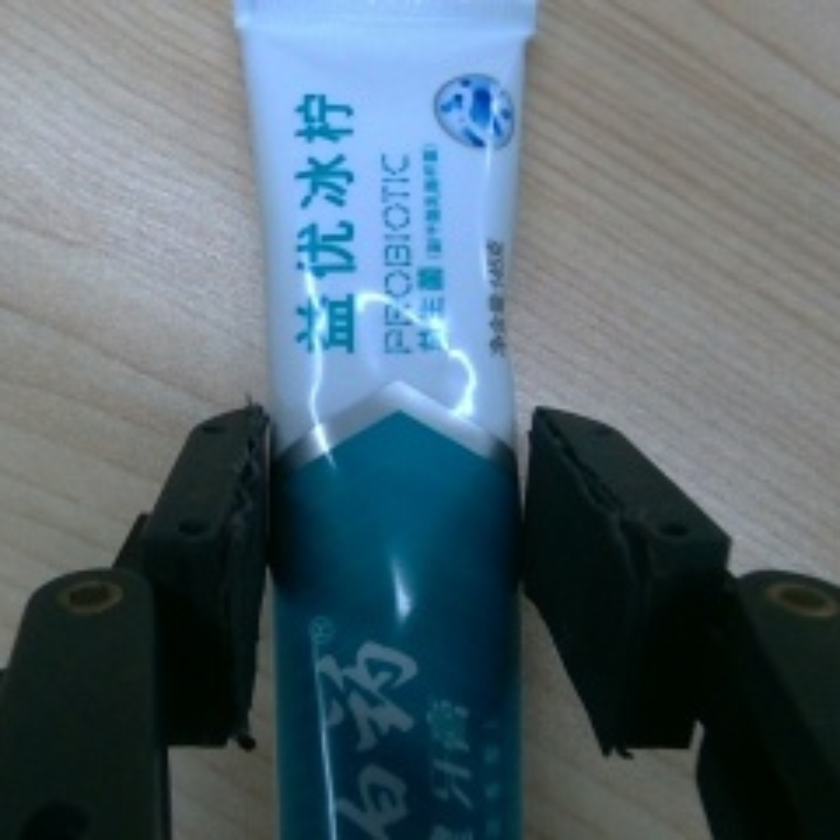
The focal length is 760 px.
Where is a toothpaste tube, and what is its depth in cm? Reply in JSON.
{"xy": [386, 351], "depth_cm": 10.0}
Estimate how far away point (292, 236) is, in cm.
10.6
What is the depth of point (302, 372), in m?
0.088
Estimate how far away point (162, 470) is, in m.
0.120
